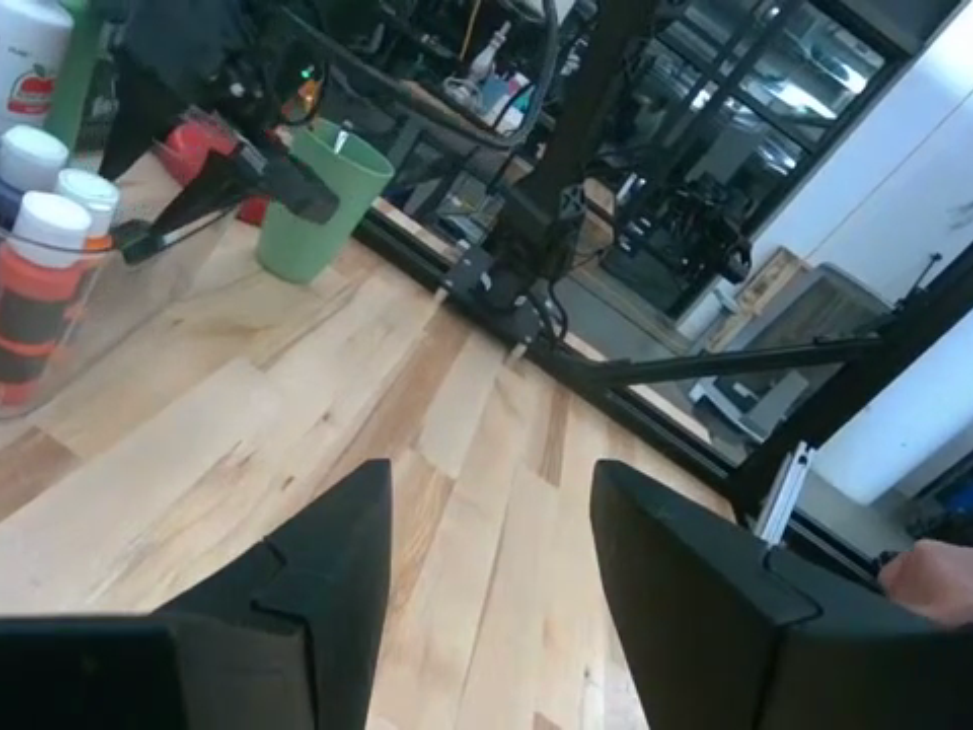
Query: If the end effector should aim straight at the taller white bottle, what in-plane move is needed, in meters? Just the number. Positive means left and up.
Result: (0.231, 0.104)
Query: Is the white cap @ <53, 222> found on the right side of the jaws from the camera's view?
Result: Nope
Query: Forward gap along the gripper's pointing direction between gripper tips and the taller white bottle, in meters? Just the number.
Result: 0.267
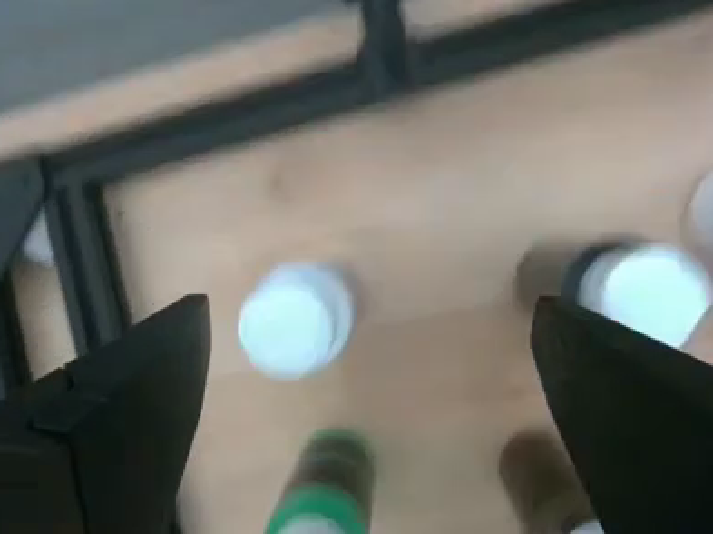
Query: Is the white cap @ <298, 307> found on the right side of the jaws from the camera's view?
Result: Nope
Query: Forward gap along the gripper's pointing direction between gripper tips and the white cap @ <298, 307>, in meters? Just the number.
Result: 0.040
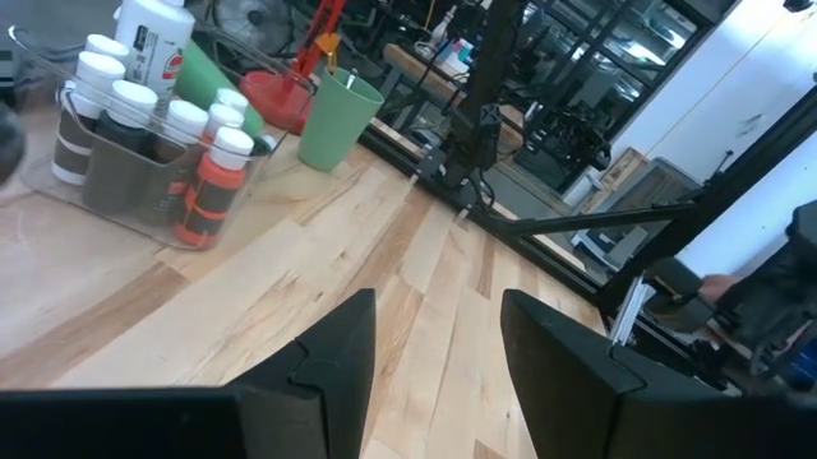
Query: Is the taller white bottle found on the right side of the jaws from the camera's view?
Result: Nope
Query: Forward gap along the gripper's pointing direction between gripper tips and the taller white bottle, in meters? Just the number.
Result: 0.249
